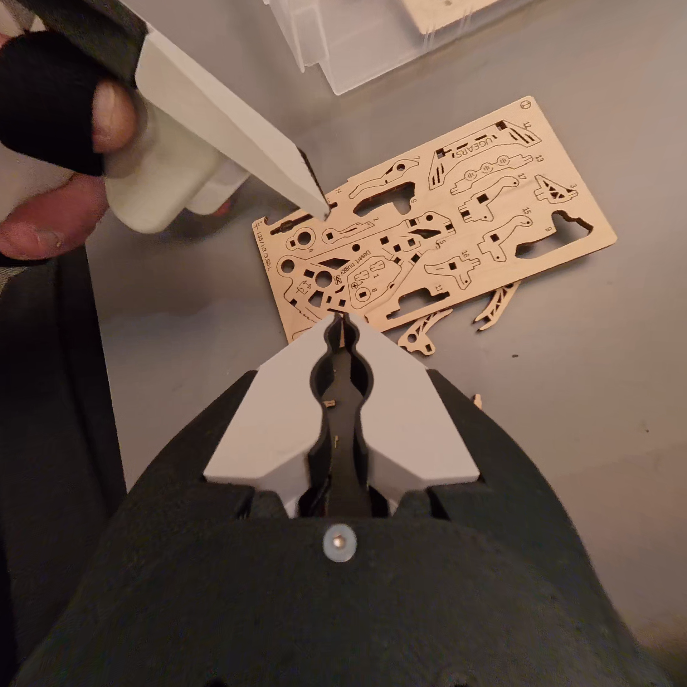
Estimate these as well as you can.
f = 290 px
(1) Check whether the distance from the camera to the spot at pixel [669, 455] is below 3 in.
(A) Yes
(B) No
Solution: (B)
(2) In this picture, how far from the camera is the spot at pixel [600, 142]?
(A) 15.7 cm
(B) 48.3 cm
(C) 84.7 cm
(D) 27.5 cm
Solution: (A)
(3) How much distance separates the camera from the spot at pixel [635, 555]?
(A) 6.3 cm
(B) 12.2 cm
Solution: (B)
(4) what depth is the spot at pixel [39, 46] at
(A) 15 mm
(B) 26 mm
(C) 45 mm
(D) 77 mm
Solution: (D)
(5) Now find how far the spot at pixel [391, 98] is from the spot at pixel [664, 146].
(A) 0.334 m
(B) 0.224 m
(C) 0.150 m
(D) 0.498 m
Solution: (C)
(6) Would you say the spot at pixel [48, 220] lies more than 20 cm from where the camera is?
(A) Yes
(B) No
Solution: (B)
